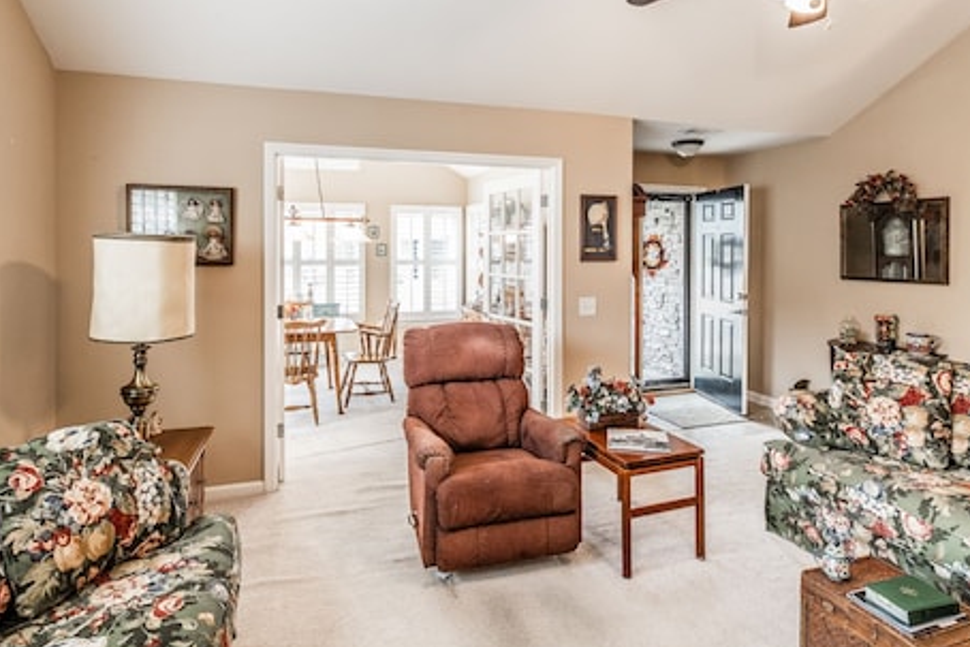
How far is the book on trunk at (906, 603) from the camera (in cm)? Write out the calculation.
Opposite edges: (865, 586), (959, 612)
Actual size ≈ 27.2 cm
Size in pixels = sqrt((959 - 865)^2 + (612 - 586)^2) = 98 px
Focal length ≈ 580 px
Distance from the camera = focal length * actual size / size in pixels = 580 * 27.2 / 98 = 161.0 cm
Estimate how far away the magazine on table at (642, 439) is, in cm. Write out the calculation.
Opposite edges: (607, 440), (669, 440)
Actual size ≈ 29.8 cm
Size in pixels = 669 - 607 = 62 px
Distance from the camera = focal length * actual size / size in pixels = 580 * 29.8 / 62 = 278.8 cm
